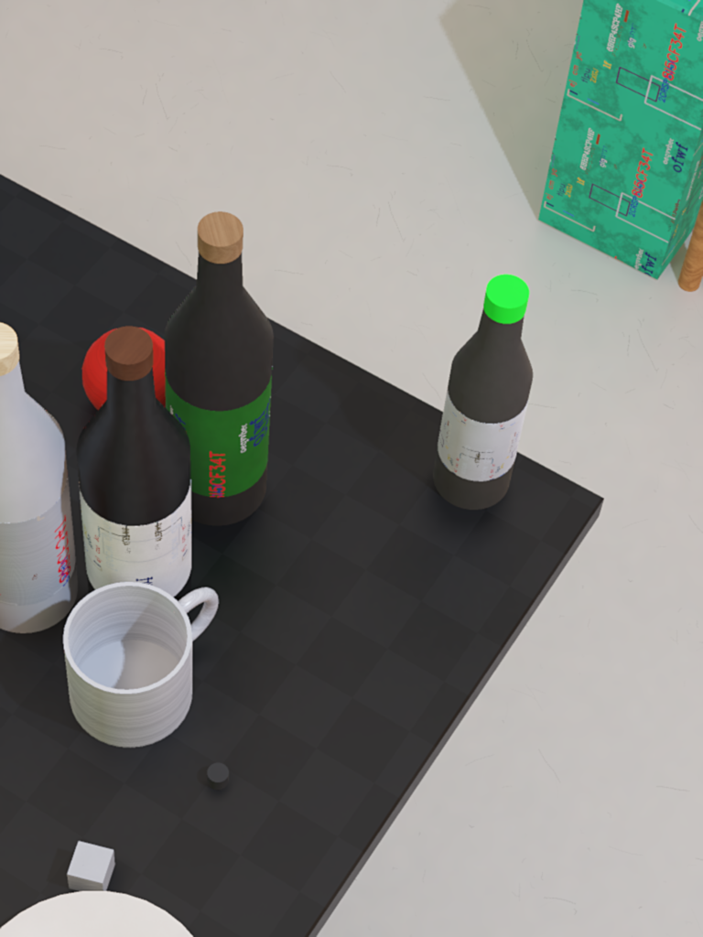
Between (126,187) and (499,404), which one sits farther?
(126,187)

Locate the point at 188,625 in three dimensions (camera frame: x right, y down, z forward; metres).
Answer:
(-0.113, 0.109, 1.432)

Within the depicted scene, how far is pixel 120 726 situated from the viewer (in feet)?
4.728

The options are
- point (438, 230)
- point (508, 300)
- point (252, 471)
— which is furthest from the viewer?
point (438, 230)

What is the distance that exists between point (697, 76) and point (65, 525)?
1.165 metres

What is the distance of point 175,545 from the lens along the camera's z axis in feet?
4.717

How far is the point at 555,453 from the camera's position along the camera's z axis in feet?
8.040

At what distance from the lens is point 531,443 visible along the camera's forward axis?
96.72 inches

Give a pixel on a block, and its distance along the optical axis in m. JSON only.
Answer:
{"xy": [91, 867], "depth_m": 1.389}

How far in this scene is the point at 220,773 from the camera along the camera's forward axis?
144.6 cm

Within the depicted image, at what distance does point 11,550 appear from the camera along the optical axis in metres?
1.417

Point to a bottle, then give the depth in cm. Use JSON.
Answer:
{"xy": [135, 478], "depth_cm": 135.6}

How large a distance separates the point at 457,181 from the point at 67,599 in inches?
51.46

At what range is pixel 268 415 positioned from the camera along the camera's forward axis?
150.5 cm

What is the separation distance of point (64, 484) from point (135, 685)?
0.174m

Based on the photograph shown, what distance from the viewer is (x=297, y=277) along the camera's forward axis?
101.41 inches

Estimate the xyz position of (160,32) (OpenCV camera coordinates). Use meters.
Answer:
(-0.258, -0.589, 2.799)

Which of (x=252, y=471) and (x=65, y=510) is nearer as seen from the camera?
(x=65, y=510)

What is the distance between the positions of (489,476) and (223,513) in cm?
20.2
